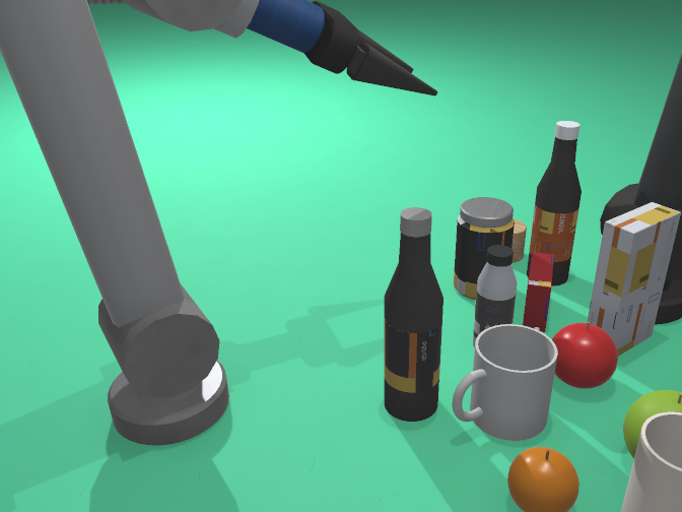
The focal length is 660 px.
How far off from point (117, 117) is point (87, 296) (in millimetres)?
463

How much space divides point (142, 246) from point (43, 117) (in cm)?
13.7

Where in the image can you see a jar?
(477, 236)

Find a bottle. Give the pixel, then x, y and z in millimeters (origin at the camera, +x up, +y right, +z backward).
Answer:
[413,324], at (-67, 71, -642)

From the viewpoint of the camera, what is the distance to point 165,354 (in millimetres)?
644

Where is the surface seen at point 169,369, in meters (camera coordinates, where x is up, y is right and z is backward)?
(-0.111, -0.168, -0.653)

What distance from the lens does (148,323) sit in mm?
624

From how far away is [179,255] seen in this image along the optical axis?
105.3cm

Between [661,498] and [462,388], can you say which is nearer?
[661,498]

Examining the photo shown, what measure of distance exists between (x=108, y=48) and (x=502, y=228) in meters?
2.184

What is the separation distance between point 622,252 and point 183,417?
50.2cm

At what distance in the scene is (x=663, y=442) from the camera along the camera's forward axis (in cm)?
55.1

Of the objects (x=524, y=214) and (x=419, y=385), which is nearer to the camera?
(x=419, y=385)

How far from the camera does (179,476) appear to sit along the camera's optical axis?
647 mm

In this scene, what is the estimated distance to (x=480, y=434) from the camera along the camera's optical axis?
68.1 centimetres

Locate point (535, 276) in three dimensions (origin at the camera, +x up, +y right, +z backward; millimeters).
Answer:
(-27, 248, -827)

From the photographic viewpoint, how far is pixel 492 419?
668 millimetres

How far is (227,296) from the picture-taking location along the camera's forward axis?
940 mm

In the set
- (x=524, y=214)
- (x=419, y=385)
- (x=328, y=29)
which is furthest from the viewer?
(x=524, y=214)

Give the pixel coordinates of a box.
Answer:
[632,273]
